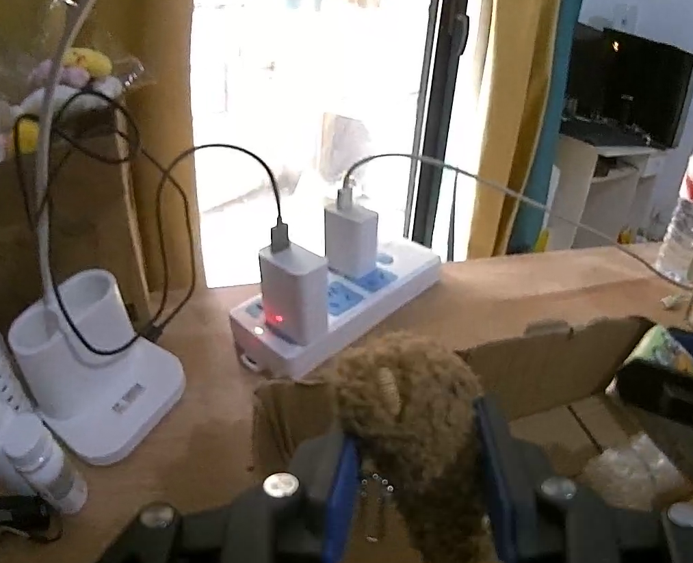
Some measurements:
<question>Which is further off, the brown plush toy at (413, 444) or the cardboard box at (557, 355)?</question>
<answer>the cardboard box</answer>
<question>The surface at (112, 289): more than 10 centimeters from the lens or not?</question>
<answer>yes</answer>
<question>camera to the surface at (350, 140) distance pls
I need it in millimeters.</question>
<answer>roughly 1776 millimeters</answer>
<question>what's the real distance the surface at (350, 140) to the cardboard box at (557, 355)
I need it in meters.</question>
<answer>roughly 1.688 meters</answer>
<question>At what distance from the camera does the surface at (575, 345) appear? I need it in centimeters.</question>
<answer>roughly 22.8 centimeters</answer>
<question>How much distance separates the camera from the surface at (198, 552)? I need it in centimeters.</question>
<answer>roughly 6.5 centimeters</answer>
